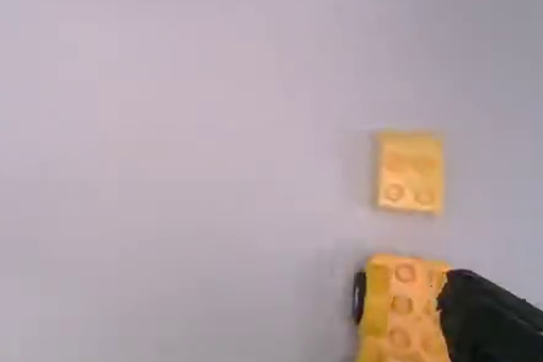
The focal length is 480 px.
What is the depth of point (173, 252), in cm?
28.6
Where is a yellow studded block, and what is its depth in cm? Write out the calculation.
Location: (410, 182)
Endpoints: (410, 209), (412, 132)
Apparent span = √((412 − 410)² + (209 − 132)²) = 77 px
Physical span ≈ 4.3 cm
Depth = focal length × physical span / apparent span = 480 × 4.3 / 77 = 26.8 cm
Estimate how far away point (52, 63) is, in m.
0.341
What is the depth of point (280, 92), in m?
0.305
